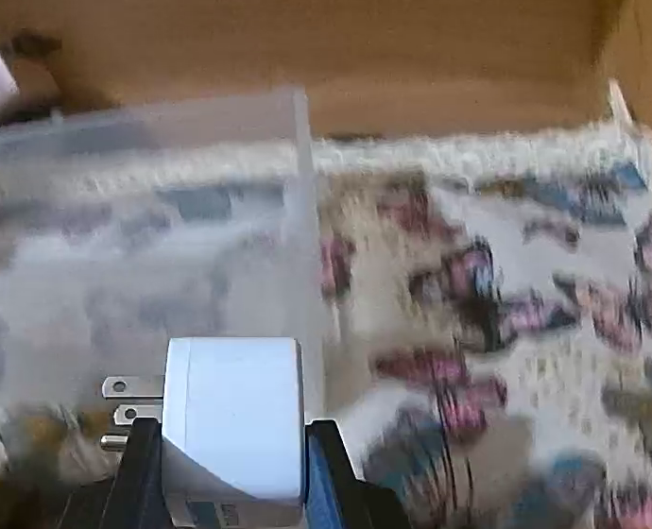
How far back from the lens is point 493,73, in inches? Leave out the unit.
16.8
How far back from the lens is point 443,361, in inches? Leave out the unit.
9.4
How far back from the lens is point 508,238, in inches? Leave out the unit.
12.2
